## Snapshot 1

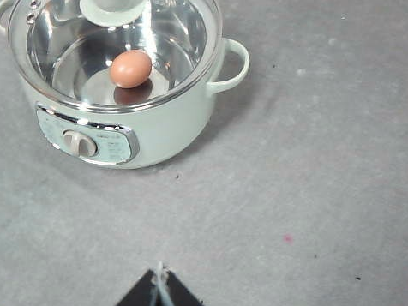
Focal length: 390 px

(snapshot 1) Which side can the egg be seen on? left
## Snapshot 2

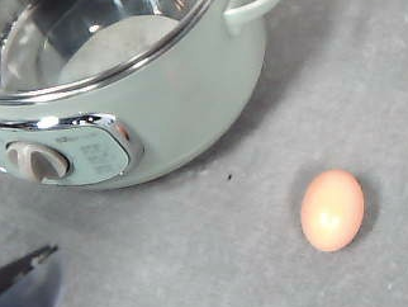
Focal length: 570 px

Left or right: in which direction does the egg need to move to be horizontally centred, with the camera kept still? left
